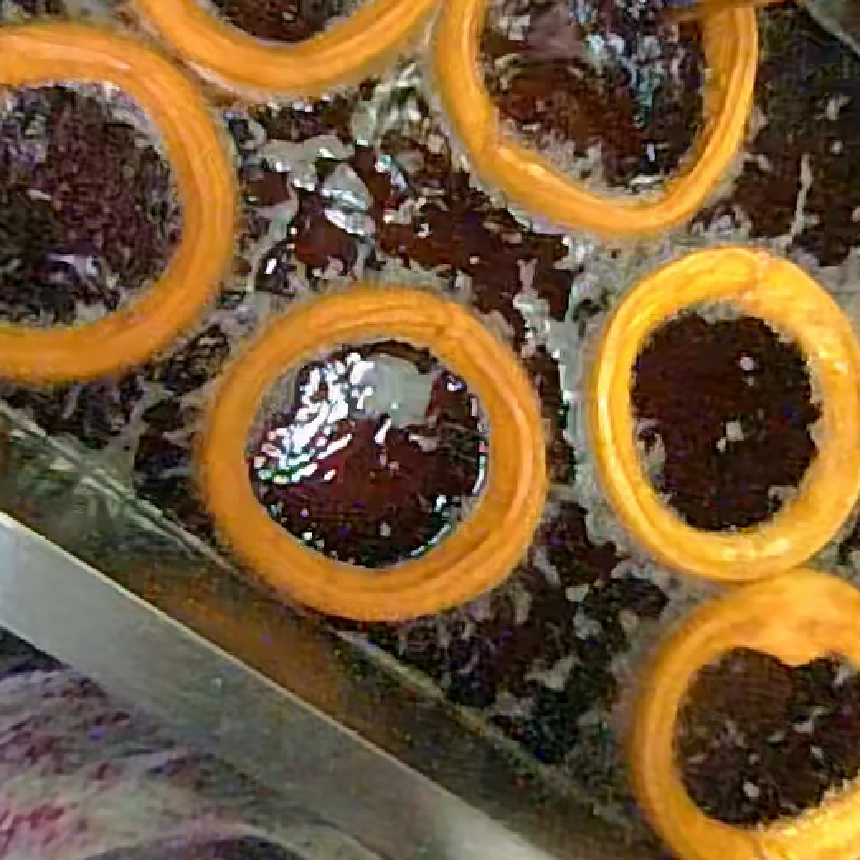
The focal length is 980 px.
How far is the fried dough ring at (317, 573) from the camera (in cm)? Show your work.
Opposite edges: (194, 453), (547, 453)
Physical size ≈ 19.7 cm
Apparent size = 547 − 194 = 353 px
Distance = focal length × physical size ÷ apparent size = 980 × 19.7 ÷ 353 = 54.7 cm
